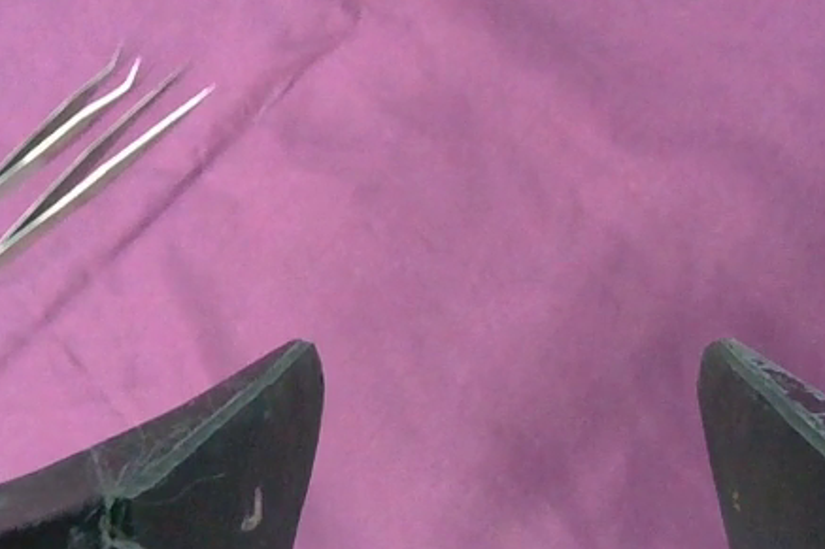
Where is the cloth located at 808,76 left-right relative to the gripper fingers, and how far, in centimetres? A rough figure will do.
Right by 11 cm
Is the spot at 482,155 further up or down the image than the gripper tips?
Up
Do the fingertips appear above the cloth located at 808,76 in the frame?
No
